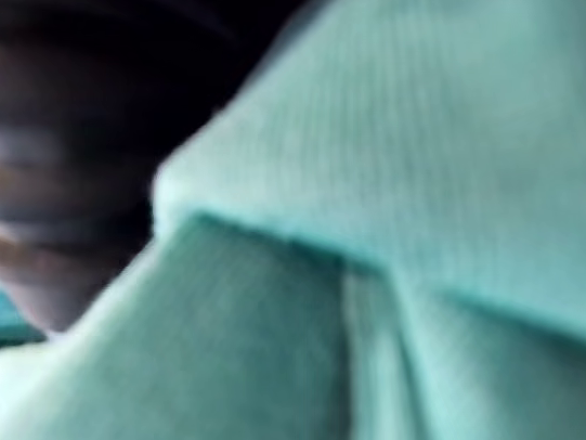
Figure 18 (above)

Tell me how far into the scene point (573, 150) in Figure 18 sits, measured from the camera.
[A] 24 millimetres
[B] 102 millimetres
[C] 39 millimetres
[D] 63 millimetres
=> D
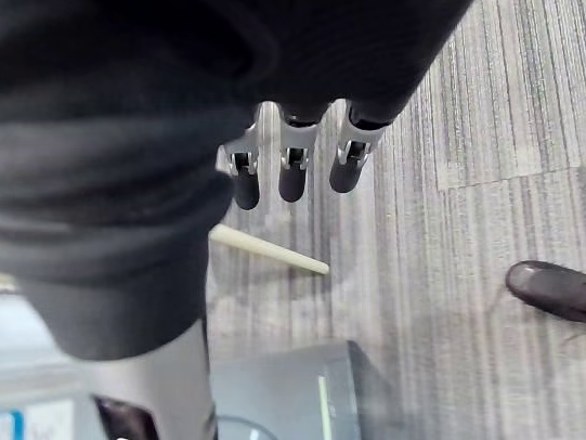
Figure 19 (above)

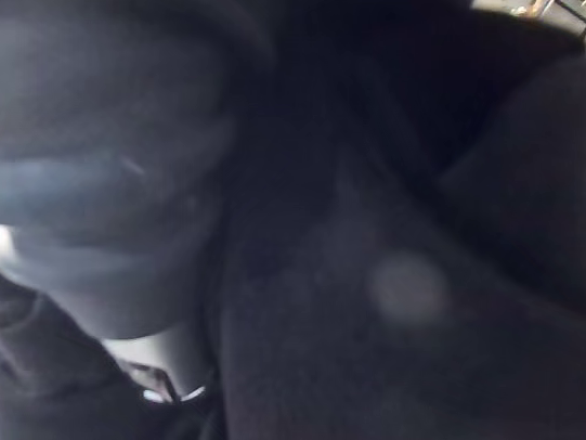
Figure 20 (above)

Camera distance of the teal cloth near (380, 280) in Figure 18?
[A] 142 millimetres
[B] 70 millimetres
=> B
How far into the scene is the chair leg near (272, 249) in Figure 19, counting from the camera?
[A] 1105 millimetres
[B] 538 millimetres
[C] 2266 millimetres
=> B
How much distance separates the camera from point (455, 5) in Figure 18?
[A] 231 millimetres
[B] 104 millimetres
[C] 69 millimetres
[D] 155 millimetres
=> C
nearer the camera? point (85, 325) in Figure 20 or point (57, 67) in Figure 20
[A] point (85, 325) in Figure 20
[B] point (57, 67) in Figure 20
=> B
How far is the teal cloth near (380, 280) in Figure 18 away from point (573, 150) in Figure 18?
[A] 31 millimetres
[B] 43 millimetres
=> B
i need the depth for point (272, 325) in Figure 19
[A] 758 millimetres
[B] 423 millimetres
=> A
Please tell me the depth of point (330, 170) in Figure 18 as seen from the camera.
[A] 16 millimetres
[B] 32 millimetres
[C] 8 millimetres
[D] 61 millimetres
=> D
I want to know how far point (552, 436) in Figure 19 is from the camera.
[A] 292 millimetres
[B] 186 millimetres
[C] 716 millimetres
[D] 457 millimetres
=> D
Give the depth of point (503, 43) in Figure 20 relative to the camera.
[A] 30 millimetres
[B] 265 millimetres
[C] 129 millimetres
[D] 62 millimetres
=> D
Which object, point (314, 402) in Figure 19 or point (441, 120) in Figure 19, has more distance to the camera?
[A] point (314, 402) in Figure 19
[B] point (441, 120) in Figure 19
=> B
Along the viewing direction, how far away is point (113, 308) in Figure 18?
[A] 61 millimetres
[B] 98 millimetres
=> A
